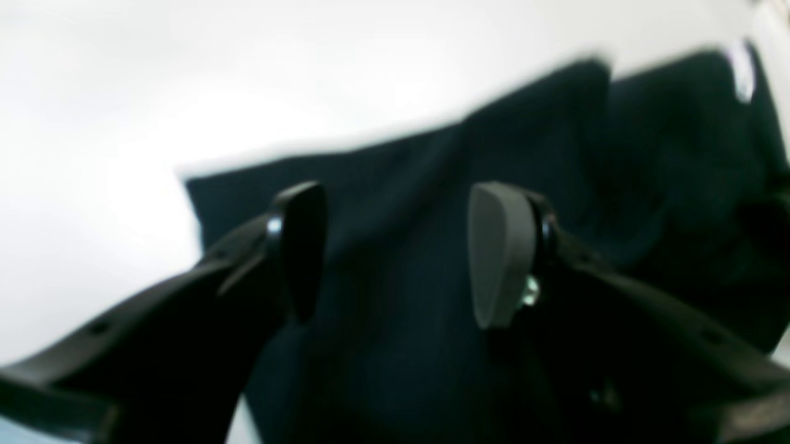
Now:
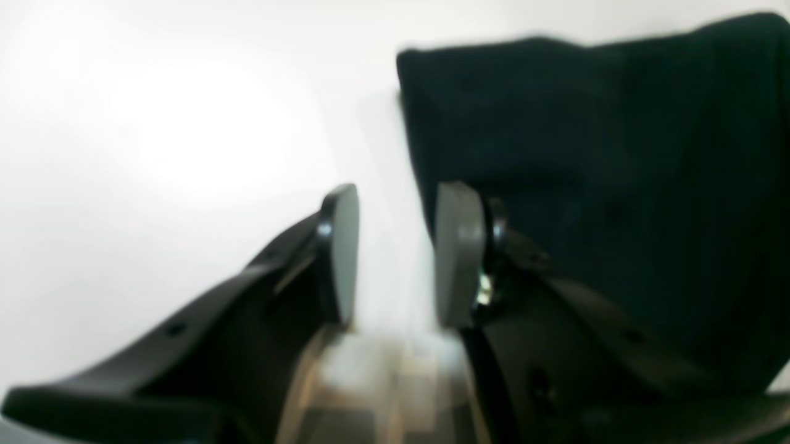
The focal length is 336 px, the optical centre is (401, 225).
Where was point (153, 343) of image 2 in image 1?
on the gripper
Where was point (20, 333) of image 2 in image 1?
out of view
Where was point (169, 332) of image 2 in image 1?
on the gripper
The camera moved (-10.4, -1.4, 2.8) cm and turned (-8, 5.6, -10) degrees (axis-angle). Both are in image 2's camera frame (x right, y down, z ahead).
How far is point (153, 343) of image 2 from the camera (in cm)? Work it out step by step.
Match in image 1: it moves with the camera, so can't triangulate
Estimated depth ≈ 5.6 cm
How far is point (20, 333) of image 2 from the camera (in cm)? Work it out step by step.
Match in image 1: out of view, so can't triangulate
Estimated depth ≈ 9.9 cm
